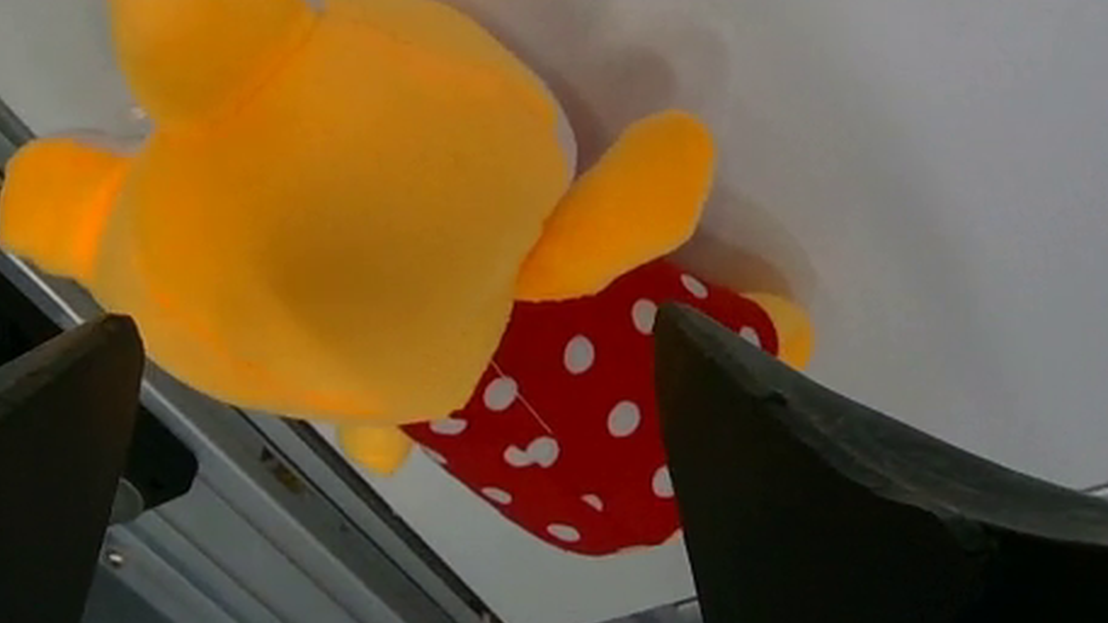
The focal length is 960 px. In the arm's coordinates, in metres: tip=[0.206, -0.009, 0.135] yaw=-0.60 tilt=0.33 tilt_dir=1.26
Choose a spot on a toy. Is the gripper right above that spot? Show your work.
Toy: pixel (343, 197)
Where the gripper would land: (419, 200)
Error right in the picture ≈ -0.013 m
Error up in the picture ≈ 0.002 m
Picture right, in the arm's axes = (cos(yaw), sin(yaw)) = (cos(-0.60), sin(-0.60)) = (0.825, -0.565)
Picture up, in the arm's axes = (-sin(yaw), cos(yaw)) = (0.565, 0.825)
Move = error right · picture right + error up · picture up = -0.013 · (0.825, -0.565) + 0.002 · (0.565, 0.825) = (-0.010, 0.009) m
Goal = tip + move = (0.206, -0.009) + (-0.010, 0.009) = (0.196, 0.000) m
Length of the move = √((-0.010)² + 0.009²) = 0.013 m
Lined up (within 0.02 m)? 0.013 < 0.02, so yes
